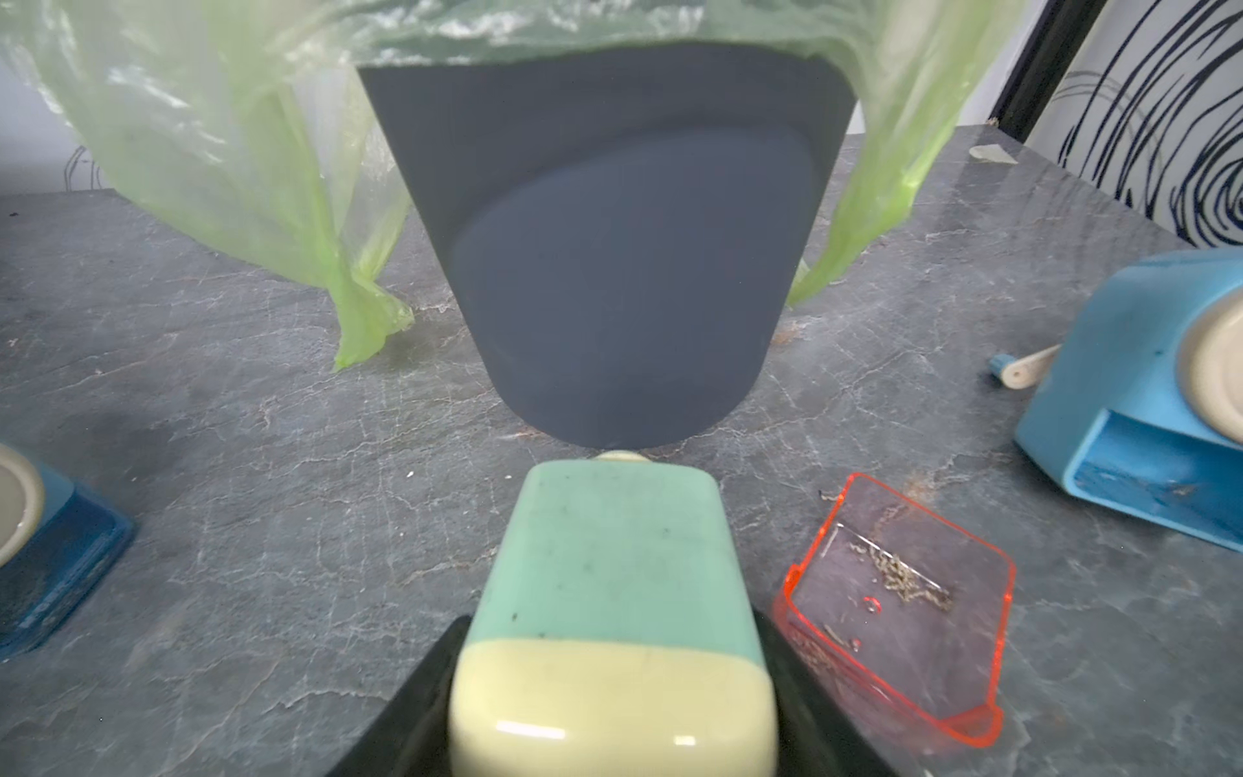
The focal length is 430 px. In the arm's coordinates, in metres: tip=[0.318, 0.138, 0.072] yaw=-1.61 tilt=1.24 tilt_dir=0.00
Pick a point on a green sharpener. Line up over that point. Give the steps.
Green sharpener: pixel (604, 559)
Spot straight below the gripper: (611, 634)
Error right in the image ≈ 0.002 m
Error up in the image ≈ 0.003 m
Image right, in the arm's axes = (cos(yaw), sin(yaw)) = (cos(-1.61), sin(-1.61)) = (-0.039, -0.999)
Image up, in the arm's axes = (-sin(yaw), cos(yaw)) = (0.999, -0.039)
Move = error right × image right + error up × image up = 0.002 × (-0.039, -0.999) + 0.003 × (0.999, -0.039) = (0.003, -0.002) m
Target = tip + move = (0.318, 0.138) + (0.003, -0.002) = (0.321, 0.136) m
Length of the move = √(0.003² + (-0.002)²) = 0.004 m
Already lined up (within 0.02 m)? 0.004 < 0.02, so yes
